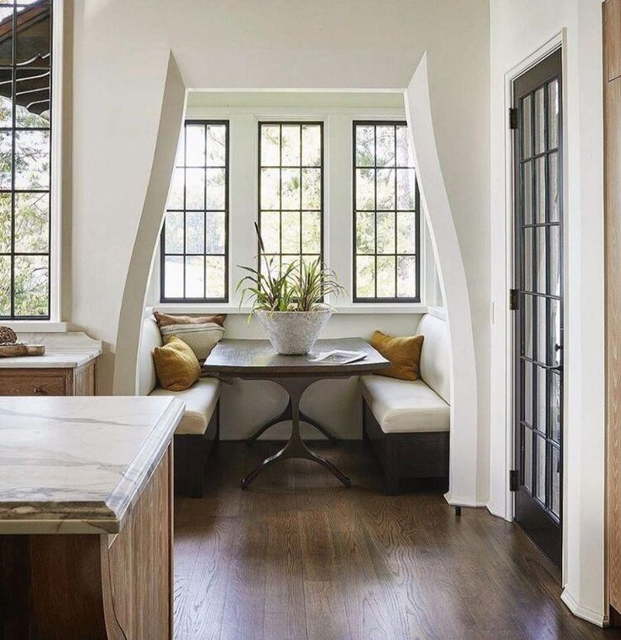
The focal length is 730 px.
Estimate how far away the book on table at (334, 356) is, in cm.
449.2
